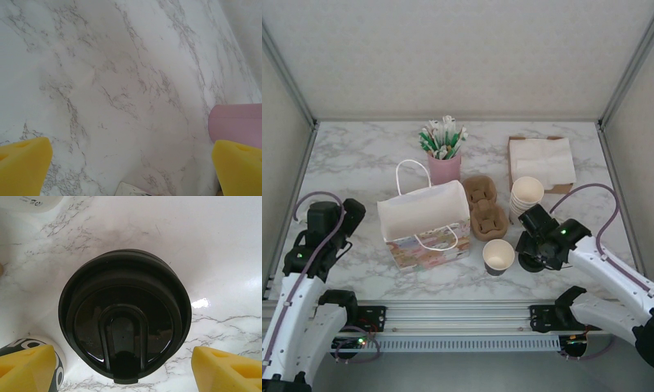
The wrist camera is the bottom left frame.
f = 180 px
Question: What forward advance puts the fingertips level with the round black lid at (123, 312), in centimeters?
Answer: 1.5

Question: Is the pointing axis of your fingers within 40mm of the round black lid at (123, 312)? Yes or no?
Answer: Yes.

